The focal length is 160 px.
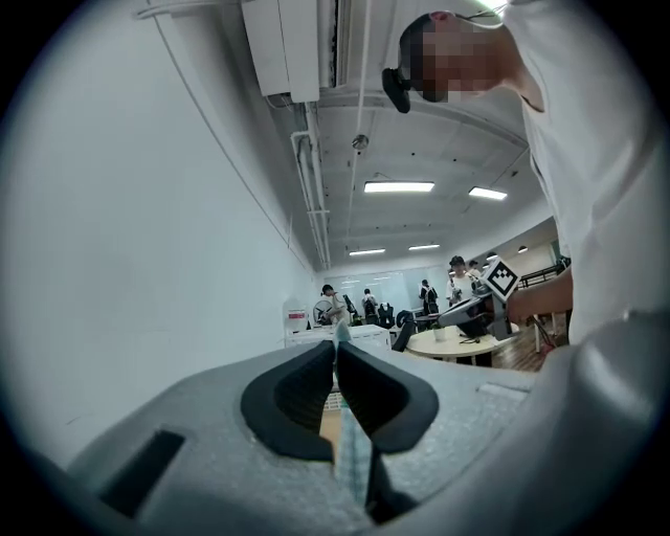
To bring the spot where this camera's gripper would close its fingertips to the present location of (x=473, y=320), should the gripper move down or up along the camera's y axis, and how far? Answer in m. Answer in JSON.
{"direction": "down", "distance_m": 0.065}

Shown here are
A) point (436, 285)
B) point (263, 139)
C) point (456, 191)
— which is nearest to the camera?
point (263, 139)

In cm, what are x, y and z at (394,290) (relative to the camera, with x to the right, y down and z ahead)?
(200.0, 88.2, 502.3)

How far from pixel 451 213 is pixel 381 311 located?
3949mm

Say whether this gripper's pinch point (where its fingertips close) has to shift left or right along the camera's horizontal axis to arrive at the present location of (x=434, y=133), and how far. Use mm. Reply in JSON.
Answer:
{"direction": "right", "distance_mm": 1716}

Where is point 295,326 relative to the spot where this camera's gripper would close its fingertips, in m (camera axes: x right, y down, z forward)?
(-0.482, 0.714, 1.730)

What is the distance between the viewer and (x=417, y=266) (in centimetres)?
515.8

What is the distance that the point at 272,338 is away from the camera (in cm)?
141.6

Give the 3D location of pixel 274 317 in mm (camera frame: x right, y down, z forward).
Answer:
(-628, 569, 1562)

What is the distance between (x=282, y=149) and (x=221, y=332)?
2366 millimetres

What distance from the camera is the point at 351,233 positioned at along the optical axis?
551.8 cm

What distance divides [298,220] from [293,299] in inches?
85.19

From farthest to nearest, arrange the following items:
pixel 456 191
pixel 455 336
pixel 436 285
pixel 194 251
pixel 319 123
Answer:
pixel 436 285 > pixel 456 191 > pixel 319 123 > pixel 455 336 > pixel 194 251

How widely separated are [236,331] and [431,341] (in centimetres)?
150.2

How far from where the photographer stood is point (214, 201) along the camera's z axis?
2.486 ft

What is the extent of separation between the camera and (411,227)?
5.264 meters

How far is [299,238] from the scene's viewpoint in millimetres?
3416

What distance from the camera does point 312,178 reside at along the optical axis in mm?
1994

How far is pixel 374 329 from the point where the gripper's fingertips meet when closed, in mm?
678

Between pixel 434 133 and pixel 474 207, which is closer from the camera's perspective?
pixel 434 133

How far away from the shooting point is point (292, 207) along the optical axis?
2930 mm

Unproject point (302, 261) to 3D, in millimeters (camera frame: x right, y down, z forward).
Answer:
(-715, -67, 3454)

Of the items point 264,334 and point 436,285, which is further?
point 436,285

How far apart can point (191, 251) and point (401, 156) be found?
3.380 metres

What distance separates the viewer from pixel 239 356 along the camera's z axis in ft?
2.729

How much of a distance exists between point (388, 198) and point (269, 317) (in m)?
3.788

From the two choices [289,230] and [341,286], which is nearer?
[289,230]
